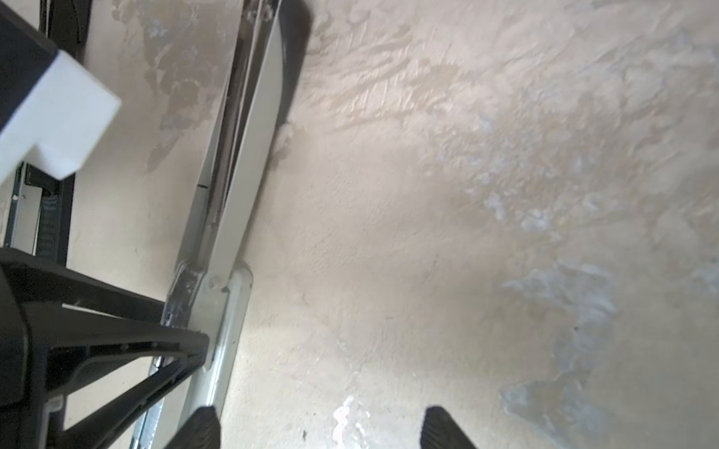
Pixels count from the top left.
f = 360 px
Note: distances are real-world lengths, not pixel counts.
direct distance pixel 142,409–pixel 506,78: 19.2 centimetres.
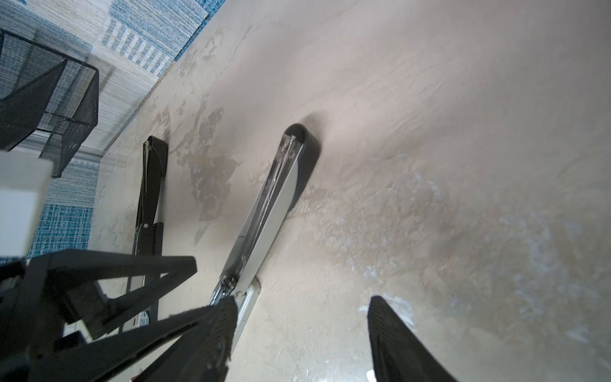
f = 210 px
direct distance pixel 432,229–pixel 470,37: 11.4 centimetres.
